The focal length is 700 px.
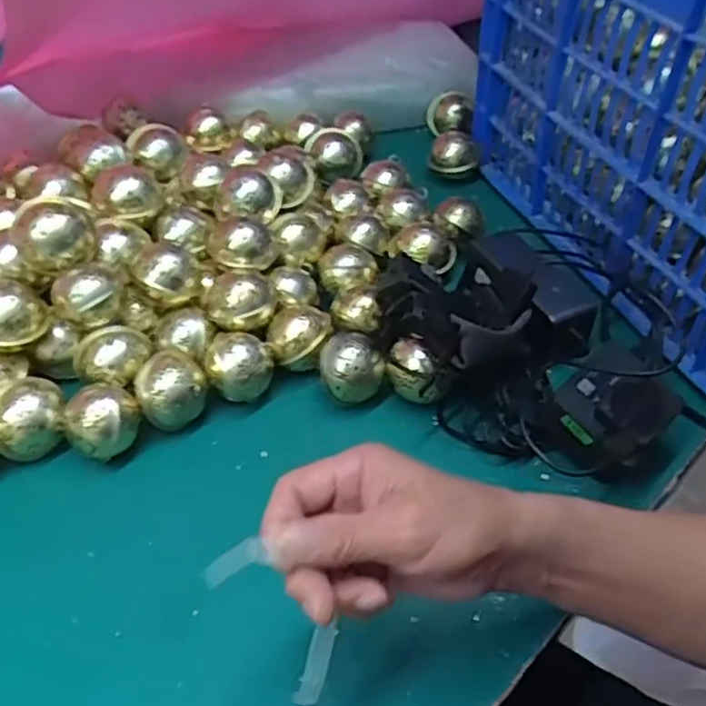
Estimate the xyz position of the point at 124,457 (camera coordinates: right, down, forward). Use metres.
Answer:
(-0.179, 0.082, 0.551)

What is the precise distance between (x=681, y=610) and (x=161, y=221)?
1.812ft

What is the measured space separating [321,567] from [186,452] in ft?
0.776

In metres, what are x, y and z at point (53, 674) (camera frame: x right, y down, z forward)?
(-0.189, 0.203, 0.446)

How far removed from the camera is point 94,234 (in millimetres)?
635

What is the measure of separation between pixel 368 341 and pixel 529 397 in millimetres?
143

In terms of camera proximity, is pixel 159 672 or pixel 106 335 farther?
pixel 106 335

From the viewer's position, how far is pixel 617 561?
39.8 centimetres

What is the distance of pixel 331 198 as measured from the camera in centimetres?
79.6

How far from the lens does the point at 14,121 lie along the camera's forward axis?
2.996 feet

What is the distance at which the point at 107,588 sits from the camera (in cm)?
48.4

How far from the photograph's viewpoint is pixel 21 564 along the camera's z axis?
0.496 metres

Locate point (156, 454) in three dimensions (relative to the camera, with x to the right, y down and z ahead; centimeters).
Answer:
(-15.3, 8.0, 55.2)

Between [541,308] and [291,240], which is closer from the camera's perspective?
[541,308]

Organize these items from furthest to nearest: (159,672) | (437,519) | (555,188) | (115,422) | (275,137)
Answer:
1. (275,137)
2. (555,188)
3. (115,422)
4. (159,672)
5. (437,519)

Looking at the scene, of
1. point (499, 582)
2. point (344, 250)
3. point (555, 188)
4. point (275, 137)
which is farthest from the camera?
point (275, 137)

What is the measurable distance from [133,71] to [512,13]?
0.666 m

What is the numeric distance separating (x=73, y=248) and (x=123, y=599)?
0.299 meters

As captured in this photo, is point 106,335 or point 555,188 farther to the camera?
point 555,188

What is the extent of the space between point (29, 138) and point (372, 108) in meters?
0.509

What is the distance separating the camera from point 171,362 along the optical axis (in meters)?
0.576

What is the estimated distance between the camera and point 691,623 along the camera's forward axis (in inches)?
16.18

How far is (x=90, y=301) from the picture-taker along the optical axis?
1.921ft
